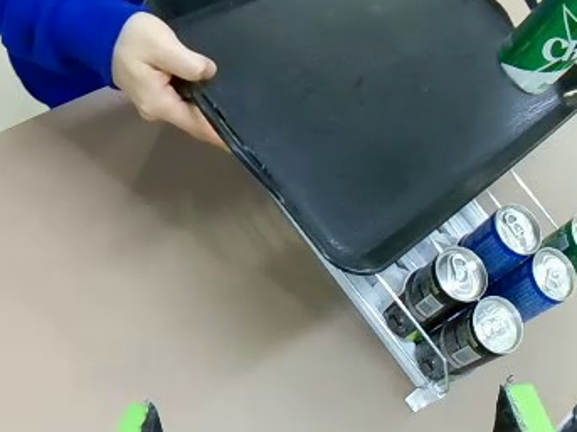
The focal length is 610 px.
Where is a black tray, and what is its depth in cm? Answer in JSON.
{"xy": [360, 93], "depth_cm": 50.8}
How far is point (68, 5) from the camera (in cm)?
43.2
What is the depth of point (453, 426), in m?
0.587
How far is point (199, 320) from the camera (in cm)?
56.4
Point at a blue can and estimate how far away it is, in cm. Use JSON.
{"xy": [507, 239], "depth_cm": 52.1}
